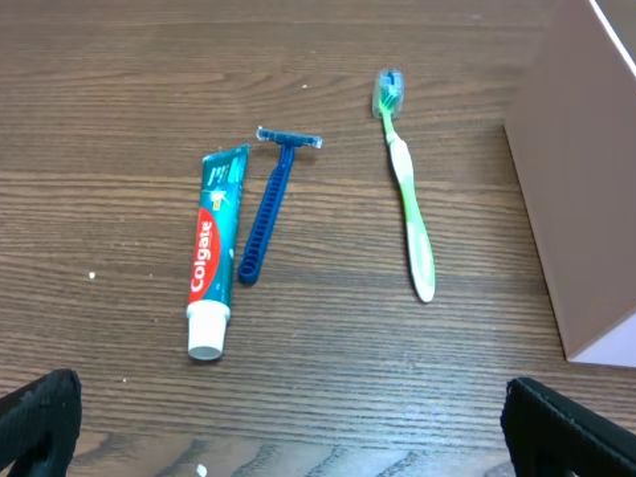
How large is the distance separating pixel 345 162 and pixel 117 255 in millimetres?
155

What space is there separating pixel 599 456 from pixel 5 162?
0.344m

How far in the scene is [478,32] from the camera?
1.323 ft

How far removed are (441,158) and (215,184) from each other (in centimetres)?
15.4

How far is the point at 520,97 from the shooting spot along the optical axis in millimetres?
293

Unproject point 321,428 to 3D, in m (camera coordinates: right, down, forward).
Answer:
(0.001, 0.084, 0.190)

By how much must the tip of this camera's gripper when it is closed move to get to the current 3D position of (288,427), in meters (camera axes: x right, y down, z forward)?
(-0.008, 0.050, 0.094)

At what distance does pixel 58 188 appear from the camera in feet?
0.881

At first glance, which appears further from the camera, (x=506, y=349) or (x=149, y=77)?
(x=149, y=77)

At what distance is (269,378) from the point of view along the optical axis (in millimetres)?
202

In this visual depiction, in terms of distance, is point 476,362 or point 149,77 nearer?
point 476,362

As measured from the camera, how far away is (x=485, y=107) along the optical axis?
0.334 meters

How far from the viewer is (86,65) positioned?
35.4 centimetres

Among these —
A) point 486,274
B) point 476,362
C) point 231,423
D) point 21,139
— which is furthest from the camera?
point 21,139

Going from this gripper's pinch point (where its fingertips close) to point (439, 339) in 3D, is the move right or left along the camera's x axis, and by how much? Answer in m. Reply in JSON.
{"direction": "right", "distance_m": 0.066}

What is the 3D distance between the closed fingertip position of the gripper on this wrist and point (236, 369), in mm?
117

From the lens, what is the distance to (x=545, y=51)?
0.263 metres

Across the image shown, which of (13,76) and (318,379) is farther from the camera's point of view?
(13,76)

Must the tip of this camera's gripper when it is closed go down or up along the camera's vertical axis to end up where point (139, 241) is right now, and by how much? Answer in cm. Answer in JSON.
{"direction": "up", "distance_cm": 3.2}

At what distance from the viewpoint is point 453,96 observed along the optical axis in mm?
341

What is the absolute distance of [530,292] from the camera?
237 millimetres

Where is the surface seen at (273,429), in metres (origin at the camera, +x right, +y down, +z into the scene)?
(-0.020, 0.084, 0.188)

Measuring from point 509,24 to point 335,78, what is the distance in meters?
0.192

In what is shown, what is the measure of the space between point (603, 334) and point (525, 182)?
0.116 metres

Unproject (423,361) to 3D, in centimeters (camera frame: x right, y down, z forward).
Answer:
(5.1, 5.9, 21.0)

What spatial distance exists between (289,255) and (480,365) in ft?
0.370

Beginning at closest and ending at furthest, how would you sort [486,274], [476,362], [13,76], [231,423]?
[231,423] → [476,362] → [486,274] → [13,76]
